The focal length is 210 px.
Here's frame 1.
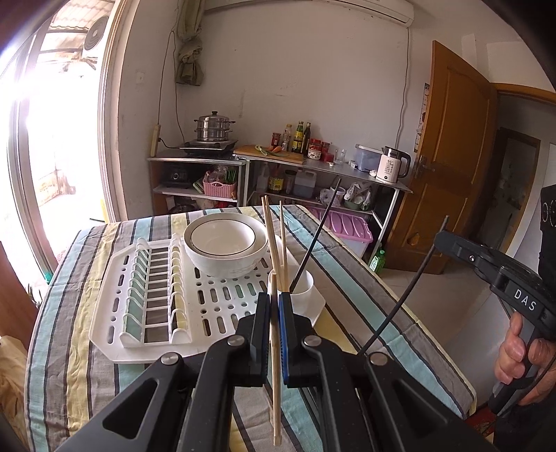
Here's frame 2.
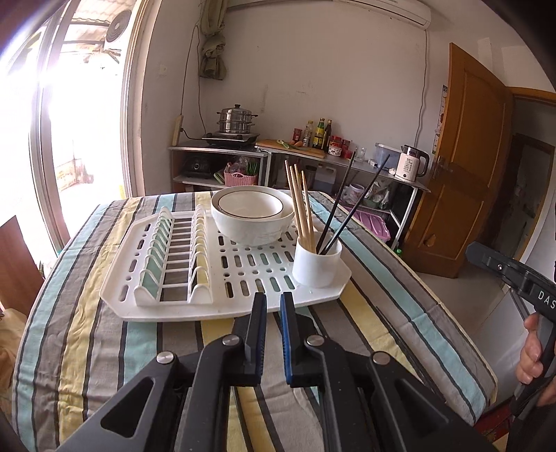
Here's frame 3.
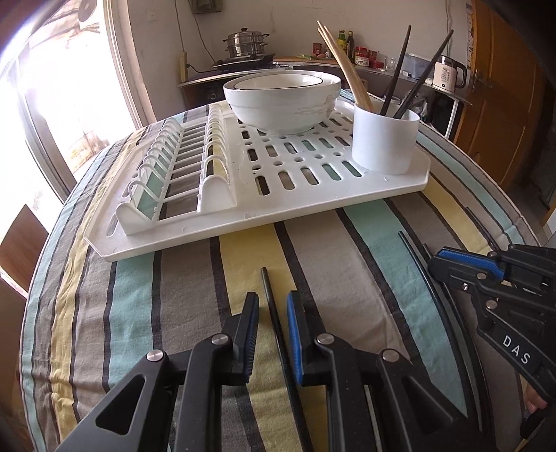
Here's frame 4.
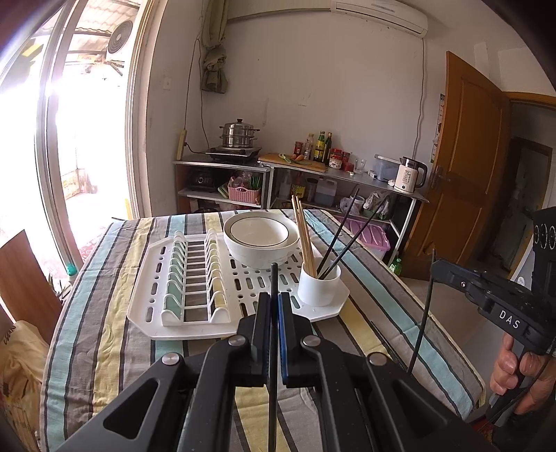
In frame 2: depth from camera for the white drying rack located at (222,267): 33.4 cm.
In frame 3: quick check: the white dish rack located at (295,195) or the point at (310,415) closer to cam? The point at (310,415).
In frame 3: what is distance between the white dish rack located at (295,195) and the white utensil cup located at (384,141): 9.8 cm.
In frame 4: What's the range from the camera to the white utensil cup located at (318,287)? 33.5 cm.
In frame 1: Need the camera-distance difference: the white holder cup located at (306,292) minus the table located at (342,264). -18.7 cm.
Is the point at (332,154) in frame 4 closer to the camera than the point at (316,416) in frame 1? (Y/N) N.
